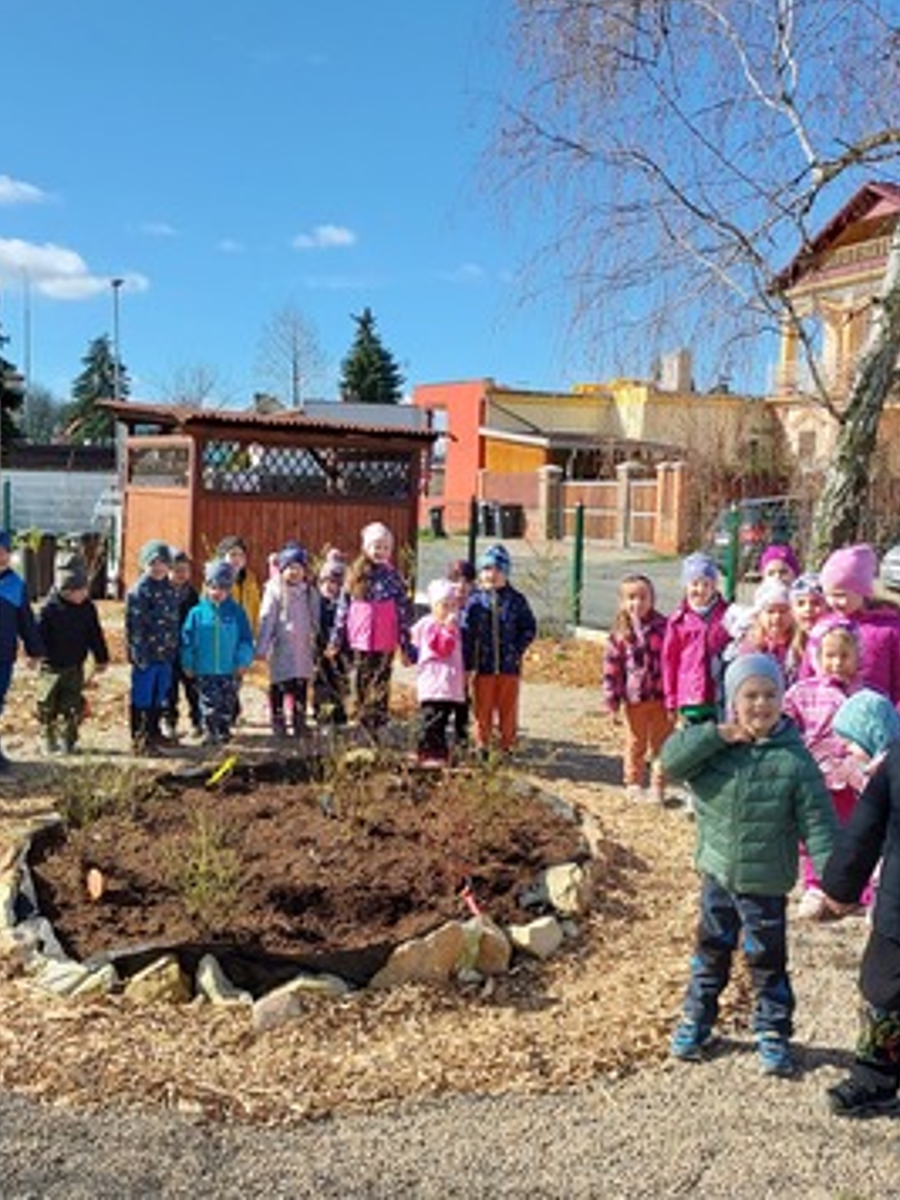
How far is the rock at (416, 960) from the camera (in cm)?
436.3
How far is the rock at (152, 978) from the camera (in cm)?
415.2
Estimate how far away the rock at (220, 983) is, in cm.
418.4
